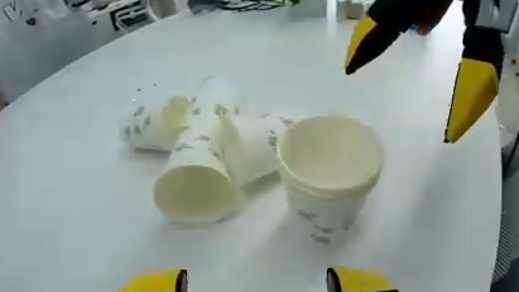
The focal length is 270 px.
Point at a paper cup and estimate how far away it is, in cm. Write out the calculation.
Pixel: (150, 128)
Edges: (155, 106), (155, 149)
Apparent size = 149 - 106 = 43 px
Actual size ≈ 5.1 cm
Depth = focal length * actual size / apparent size = 270 * 5.1 / 43 = 32.0 cm
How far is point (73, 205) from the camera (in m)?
0.283
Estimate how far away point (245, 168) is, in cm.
24.4
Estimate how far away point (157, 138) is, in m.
0.297
